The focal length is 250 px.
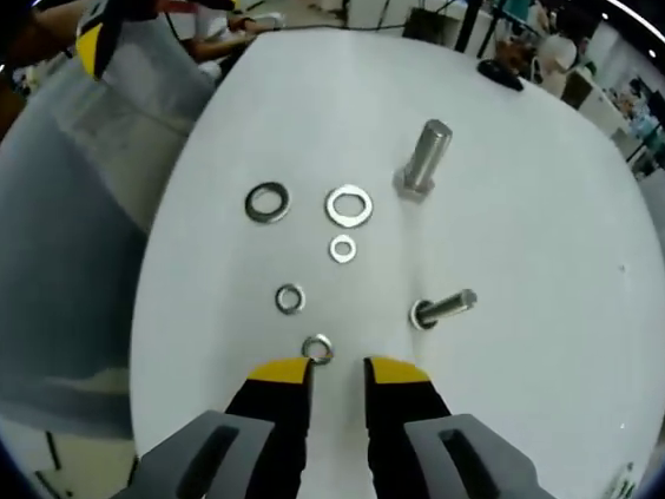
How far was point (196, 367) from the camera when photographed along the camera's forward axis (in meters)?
0.13

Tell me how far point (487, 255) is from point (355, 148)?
0.14 meters

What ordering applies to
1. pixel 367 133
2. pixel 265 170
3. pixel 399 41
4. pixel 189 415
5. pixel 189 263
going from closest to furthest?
1. pixel 189 415
2. pixel 189 263
3. pixel 265 170
4. pixel 367 133
5. pixel 399 41

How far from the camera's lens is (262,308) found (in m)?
0.15

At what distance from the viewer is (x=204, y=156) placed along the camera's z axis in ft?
0.66

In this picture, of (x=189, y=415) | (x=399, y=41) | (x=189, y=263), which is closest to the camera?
(x=189, y=415)

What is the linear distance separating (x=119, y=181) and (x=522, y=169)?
1.448ft

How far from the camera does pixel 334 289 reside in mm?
158

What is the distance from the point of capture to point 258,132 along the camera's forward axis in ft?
0.70

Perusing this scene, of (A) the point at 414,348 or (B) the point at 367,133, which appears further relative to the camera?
(B) the point at 367,133

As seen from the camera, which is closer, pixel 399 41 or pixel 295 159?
pixel 295 159

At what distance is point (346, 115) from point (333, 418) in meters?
0.26

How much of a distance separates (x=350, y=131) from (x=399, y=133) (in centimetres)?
4.8

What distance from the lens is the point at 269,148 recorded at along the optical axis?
0.20 meters

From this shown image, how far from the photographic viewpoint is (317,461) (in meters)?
0.11

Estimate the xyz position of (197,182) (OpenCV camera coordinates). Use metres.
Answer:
(-0.116, -0.058, 0.188)

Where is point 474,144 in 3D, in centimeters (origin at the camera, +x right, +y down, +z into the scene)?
(15.5, -11.4, 22.4)

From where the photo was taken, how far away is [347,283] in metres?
0.16

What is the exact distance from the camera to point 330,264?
164mm

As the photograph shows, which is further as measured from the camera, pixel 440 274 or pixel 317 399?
pixel 440 274

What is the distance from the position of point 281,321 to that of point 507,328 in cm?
16.6

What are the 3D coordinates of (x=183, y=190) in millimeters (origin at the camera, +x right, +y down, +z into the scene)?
(-129, -51, 184)

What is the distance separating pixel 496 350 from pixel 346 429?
119 mm
